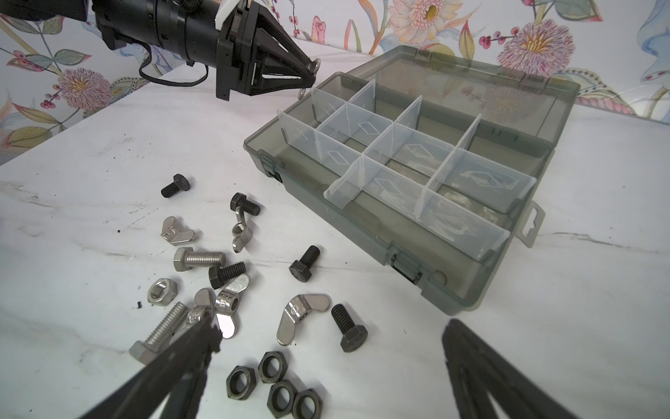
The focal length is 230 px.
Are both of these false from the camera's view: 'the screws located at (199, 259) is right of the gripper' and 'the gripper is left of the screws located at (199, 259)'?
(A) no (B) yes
B
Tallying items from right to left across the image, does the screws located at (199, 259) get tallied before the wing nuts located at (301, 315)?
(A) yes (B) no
B
